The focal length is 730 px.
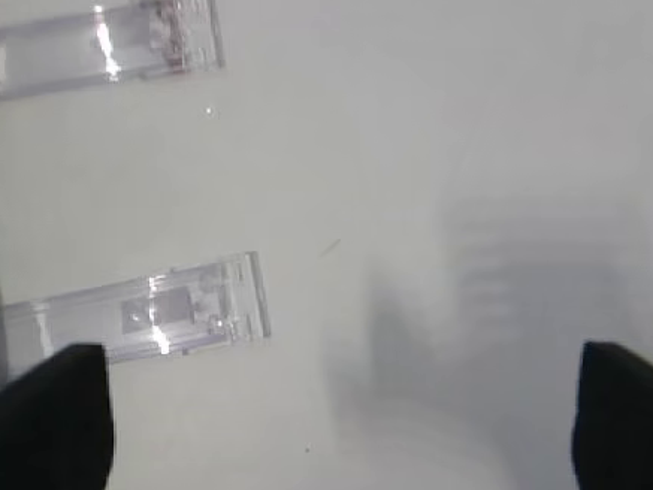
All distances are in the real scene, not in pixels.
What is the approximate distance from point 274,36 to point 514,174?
0.416ft

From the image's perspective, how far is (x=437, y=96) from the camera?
13.06 inches

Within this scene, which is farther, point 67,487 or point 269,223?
point 269,223

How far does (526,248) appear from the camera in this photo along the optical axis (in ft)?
1.060

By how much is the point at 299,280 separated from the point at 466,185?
0.086m

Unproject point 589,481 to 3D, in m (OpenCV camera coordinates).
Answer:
(0.042, 0.038, 0.116)

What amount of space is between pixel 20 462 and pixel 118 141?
26.0cm

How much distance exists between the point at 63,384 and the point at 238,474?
0.225 m

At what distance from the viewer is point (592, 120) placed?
328 millimetres

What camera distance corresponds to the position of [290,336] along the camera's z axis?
322mm

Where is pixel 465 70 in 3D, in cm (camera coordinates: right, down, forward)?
(6.4, -8.0, 33.2)

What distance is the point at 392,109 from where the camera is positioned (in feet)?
1.089

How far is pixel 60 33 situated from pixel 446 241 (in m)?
0.200

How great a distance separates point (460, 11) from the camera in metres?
0.335

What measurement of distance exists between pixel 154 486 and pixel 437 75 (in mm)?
220

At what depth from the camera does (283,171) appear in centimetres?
33.1

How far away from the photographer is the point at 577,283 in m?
0.321

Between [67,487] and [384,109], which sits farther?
[384,109]

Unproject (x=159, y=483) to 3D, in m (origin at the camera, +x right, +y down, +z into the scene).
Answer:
(-0.071, 0.102, 0.316)

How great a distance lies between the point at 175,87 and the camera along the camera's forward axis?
337mm

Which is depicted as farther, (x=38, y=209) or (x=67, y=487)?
(x=38, y=209)
